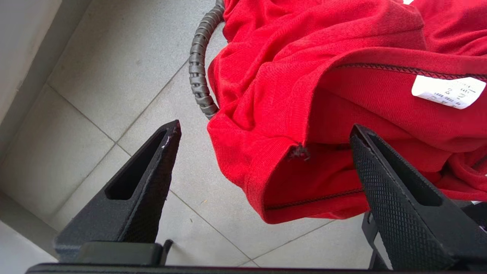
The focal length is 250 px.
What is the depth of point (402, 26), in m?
0.12
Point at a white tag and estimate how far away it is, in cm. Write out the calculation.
Pixel: (455, 93)
Endpoints: (447, 105), (449, 79)
Span in pixels = sqrt((449 - 447)**2 + (105 - 79)**2) = 26 px
Actual span ~ 1.3 cm
Distance from the camera = focal length * actual span / span in pixels = 250 * 1.3 / 26 = 12.5 cm
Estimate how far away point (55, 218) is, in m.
0.94
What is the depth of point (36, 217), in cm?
94.4
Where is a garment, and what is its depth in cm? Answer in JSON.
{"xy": [296, 48], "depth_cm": 13.7}
